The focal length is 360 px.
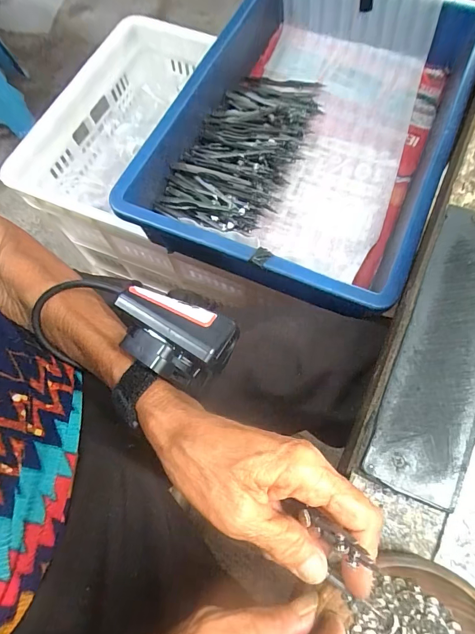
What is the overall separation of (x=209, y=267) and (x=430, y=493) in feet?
1.016

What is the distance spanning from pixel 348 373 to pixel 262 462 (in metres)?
0.168

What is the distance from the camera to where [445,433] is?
0.216 m

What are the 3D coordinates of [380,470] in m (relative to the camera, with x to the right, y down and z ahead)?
(0.087, 0.093, 0.211)

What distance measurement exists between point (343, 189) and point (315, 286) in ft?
0.601

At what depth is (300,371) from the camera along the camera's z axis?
31.5 centimetres

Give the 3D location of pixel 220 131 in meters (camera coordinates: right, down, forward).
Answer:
(-0.019, -0.217, 0.442)

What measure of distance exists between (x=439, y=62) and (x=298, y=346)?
1.480 feet

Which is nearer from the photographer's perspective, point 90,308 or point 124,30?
point 90,308

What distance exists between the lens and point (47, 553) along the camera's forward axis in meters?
0.241

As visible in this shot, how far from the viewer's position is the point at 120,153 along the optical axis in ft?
1.872

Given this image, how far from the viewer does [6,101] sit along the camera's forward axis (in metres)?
1.099

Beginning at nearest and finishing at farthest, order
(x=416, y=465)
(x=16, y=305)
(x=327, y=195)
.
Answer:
(x=416, y=465) → (x=16, y=305) → (x=327, y=195)

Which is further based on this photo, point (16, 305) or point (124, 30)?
point (124, 30)

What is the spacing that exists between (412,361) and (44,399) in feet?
0.859

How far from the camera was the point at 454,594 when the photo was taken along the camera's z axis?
18.2cm

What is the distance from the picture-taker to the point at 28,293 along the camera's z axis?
247 mm

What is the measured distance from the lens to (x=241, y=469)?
163 mm

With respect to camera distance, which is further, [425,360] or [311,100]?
[311,100]

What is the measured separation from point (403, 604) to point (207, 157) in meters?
0.432

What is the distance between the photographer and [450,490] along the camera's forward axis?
0.667ft

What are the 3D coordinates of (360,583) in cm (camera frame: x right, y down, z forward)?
(5.8, 12.5, 15.9)

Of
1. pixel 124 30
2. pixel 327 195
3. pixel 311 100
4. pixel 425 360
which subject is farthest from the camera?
pixel 124 30
